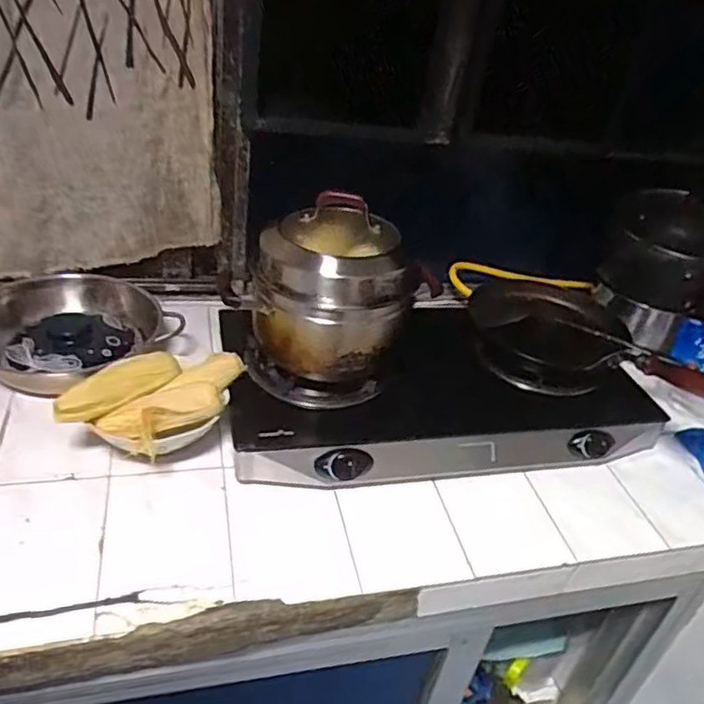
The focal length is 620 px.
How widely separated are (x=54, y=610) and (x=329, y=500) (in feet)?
1.138

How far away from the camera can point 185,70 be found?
998 millimetres

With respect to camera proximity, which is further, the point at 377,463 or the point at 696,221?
the point at 696,221

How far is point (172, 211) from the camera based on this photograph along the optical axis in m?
1.116

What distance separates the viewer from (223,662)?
774 mm

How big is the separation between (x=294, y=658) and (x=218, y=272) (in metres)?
0.693

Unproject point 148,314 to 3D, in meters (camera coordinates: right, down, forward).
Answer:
(-0.349, -0.064, 1.072)

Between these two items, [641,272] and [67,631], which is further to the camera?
[641,272]

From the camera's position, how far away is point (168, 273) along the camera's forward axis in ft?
3.931

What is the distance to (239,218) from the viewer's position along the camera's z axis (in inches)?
43.98

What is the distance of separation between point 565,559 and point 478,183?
32.66 inches

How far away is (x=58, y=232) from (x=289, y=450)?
0.612 meters

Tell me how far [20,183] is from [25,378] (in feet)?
1.174

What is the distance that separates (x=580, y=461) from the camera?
0.946 meters

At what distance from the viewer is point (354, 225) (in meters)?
0.870

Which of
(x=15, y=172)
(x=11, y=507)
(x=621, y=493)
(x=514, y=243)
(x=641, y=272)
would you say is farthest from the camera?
(x=514, y=243)

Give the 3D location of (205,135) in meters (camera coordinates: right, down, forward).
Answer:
(-0.241, -0.358, 1.027)

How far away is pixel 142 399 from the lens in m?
0.829

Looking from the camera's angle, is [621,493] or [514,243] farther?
[514,243]

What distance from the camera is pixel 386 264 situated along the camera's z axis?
0.831 meters

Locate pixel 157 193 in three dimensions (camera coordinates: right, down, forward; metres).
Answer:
(-0.339, -0.277, 1.087)

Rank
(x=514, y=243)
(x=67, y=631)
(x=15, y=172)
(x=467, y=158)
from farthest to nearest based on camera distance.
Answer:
(x=514, y=243) > (x=467, y=158) > (x=15, y=172) > (x=67, y=631)

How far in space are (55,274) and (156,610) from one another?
0.641 m
